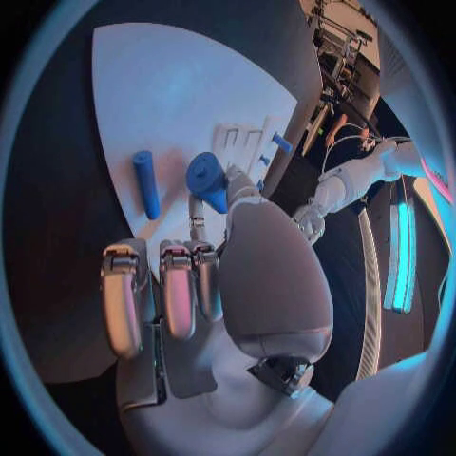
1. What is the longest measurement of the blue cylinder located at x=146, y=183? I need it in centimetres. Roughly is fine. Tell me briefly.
From one end to the other, the blue cylinder located at x=146, y=183 is roughly 5 cm.
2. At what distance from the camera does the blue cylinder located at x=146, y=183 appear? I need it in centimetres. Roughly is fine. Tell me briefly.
The blue cylinder located at x=146, y=183 lies at roughly 9 cm from the camera.
